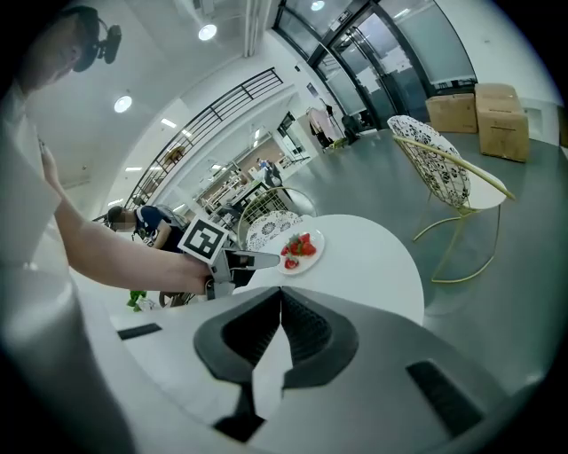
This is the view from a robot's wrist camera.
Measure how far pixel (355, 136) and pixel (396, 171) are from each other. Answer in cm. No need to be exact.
265

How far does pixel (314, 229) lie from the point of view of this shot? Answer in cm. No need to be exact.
40

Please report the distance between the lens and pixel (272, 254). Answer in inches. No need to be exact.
11

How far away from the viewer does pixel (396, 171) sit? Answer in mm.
1383

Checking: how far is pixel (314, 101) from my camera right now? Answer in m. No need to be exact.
3.21

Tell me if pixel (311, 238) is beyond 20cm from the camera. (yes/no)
Yes.

